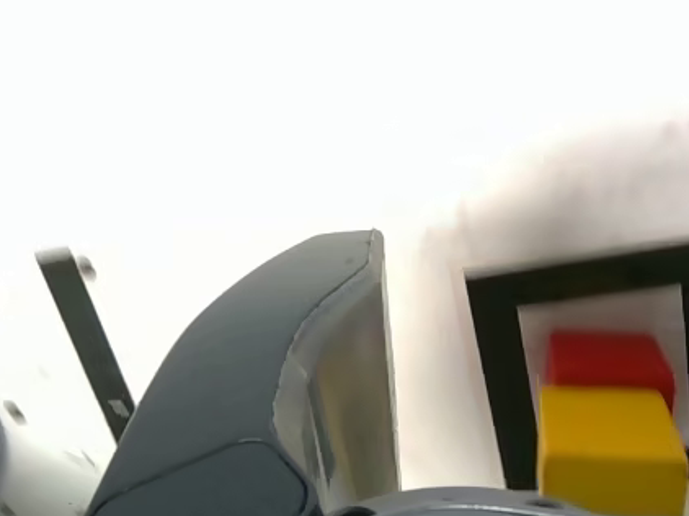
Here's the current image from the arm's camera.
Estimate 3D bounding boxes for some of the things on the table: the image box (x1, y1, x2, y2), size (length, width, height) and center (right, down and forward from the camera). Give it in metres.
red cube: [545, 331, 676, 413], [0.043, 0.012, 0.033], [0.097, 0.036, 0.230] m

